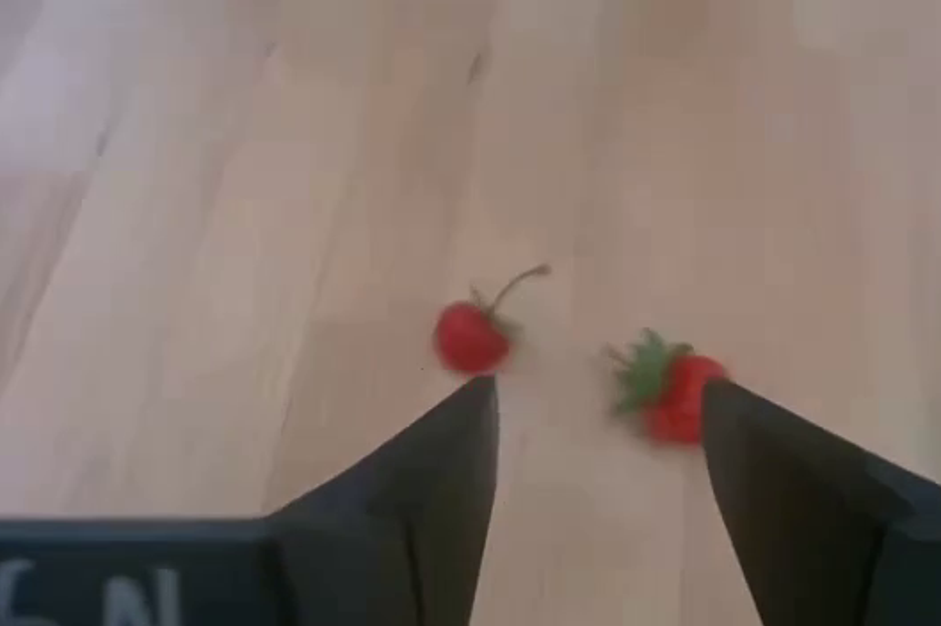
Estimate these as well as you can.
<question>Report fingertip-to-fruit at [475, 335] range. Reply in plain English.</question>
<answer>About 9.6 centimeters straight-line.</answer>
